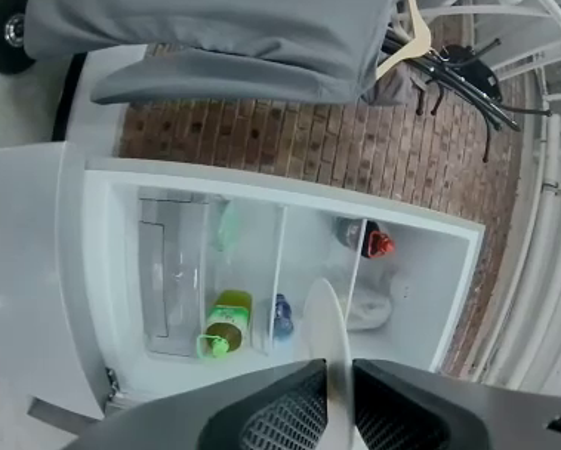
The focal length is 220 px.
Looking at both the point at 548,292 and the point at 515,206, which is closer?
the point at 548,292

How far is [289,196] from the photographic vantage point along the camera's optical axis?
0.365 metres

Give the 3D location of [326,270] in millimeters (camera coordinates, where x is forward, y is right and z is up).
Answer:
(813, 168, -169)

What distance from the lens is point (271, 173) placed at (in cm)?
89.4

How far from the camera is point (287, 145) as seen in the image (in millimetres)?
883

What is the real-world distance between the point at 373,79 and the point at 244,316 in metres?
0.669

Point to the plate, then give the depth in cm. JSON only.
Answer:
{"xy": [335, 376], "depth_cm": 9.4}

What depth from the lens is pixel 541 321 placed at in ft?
2.055

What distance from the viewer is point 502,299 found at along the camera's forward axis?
925 millimetres

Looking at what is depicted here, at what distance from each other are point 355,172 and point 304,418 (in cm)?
93.0

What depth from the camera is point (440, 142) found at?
2.917 feet

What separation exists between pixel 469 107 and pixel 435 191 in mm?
552

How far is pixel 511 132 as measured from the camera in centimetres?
88.8

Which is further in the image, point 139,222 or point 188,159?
point 188,159

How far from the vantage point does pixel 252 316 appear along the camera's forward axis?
0.754 metres

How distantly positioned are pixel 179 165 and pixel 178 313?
1.083 ft

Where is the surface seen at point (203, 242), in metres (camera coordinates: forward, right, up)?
(0.488, -0.165, -0.034)

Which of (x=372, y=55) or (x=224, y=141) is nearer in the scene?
(x=372, y=55)
